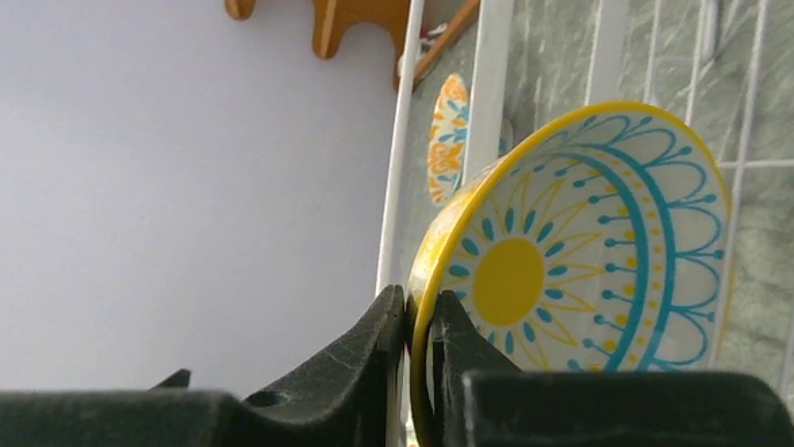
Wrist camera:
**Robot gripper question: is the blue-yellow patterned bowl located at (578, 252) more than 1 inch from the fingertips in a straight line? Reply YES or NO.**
YES

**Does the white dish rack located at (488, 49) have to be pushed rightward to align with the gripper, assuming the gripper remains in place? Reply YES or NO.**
NO

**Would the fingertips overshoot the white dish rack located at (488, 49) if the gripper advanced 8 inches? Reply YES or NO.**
YES

